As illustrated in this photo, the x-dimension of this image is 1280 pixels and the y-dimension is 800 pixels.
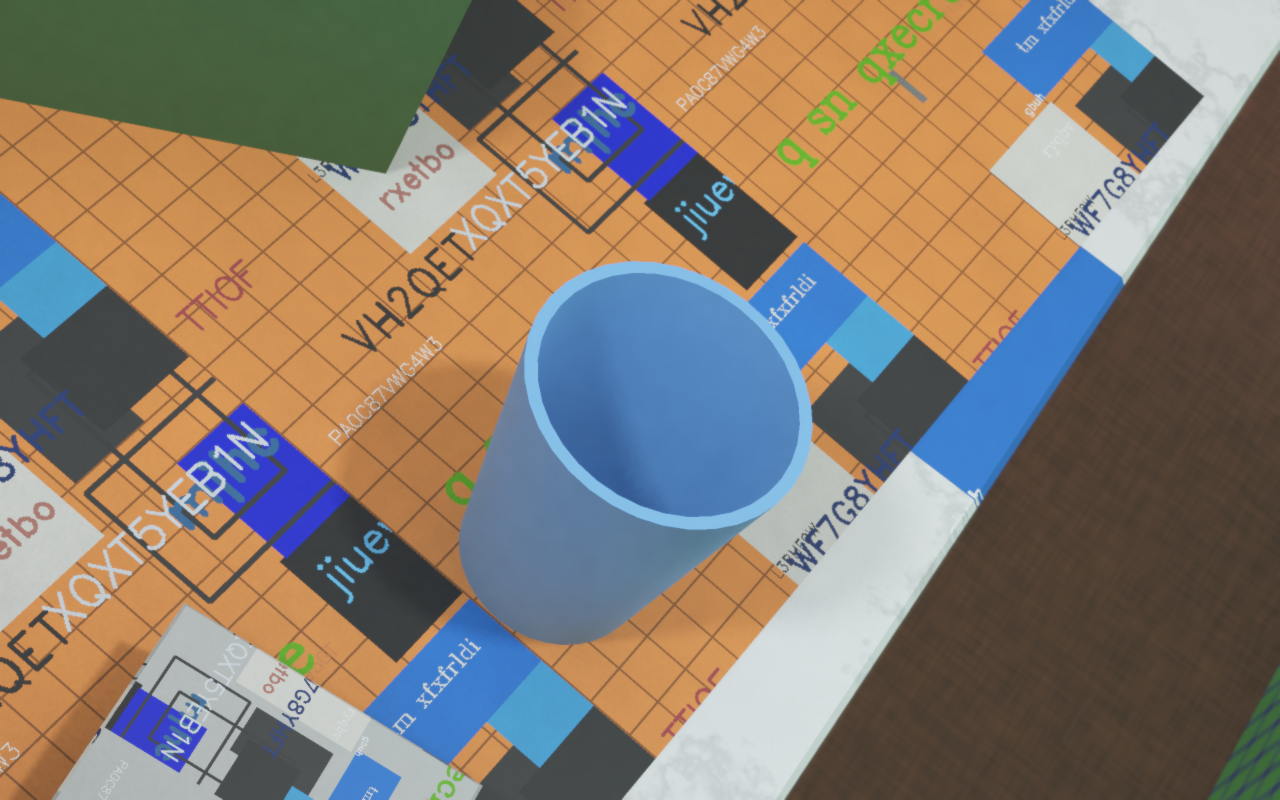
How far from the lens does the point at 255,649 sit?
59.9cm

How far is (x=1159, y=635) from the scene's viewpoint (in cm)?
187.3

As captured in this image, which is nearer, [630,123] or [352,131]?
[352,131]

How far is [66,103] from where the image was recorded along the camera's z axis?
2.238 ft

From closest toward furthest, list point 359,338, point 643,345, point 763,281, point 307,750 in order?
point 307,750 < point 643,345 < point 359,338 < point 763,281

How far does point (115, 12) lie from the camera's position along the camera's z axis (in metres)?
0.653

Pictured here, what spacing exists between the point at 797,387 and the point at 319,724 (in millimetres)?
128

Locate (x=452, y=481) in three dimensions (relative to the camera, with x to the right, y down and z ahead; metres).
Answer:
(-0.045, 0.020, 0.671)

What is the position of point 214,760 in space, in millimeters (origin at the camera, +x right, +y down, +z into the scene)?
(-89, 75, 583)

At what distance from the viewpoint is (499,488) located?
622 mm

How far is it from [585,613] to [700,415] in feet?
0.174

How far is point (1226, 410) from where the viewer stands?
1.996 meters

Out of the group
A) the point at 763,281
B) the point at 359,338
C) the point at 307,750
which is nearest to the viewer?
the point at 307,750

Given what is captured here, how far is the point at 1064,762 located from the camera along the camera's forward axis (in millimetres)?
1794

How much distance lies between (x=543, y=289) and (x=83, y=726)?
172mm

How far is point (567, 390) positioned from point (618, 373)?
0.013 m

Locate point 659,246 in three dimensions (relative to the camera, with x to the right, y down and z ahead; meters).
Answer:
(0.005, -0.040, 0.729)

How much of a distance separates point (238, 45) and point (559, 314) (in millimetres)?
114

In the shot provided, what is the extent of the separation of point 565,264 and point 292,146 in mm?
75

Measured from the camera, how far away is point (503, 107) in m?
0.734

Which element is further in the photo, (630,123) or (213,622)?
(630,123)

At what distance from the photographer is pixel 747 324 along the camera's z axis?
626mm

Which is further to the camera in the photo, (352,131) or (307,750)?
(352,131)
